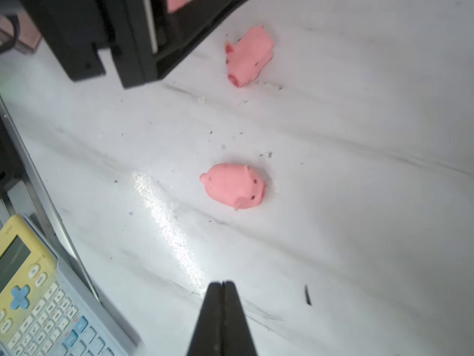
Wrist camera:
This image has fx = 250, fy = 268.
**Question:** Lateral shift needed to align the end effector with the pink plastic pig at pixel 249,56, in centimeters?
**Answer:** right 2.6

**Question:** How far forward is the pink plastic pig at pixel 249,56, measured from the fingertips along where the gripper points, in centimeters?
**Answer:** 14.1

